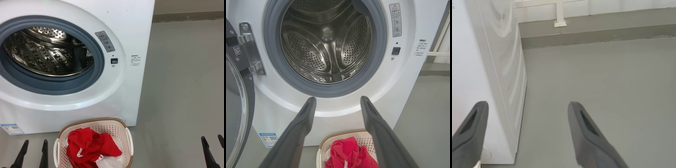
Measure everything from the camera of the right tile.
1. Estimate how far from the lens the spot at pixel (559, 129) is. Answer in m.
About 0.687 metres.
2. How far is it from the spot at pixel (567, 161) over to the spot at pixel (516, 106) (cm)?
About 21.9 centimetres.
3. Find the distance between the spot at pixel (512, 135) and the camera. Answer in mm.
About 557 millimetres.
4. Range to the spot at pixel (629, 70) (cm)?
About 95.3 centimetres.
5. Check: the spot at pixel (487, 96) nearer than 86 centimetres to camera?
Yep.
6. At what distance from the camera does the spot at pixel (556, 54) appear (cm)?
About 110.2 centimetres.
